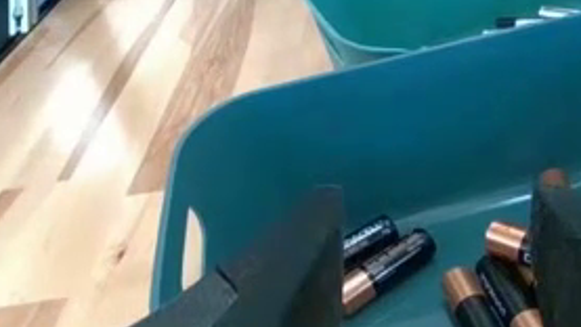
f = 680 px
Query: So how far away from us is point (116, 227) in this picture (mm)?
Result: Around 375 mm
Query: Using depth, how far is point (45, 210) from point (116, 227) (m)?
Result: Around 0.057 m
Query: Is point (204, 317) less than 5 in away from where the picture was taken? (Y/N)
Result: Y
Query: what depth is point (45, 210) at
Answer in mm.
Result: Around 406 mm
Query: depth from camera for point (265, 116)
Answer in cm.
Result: Around 29.1 cm
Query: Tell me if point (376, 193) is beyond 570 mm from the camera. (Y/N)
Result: N
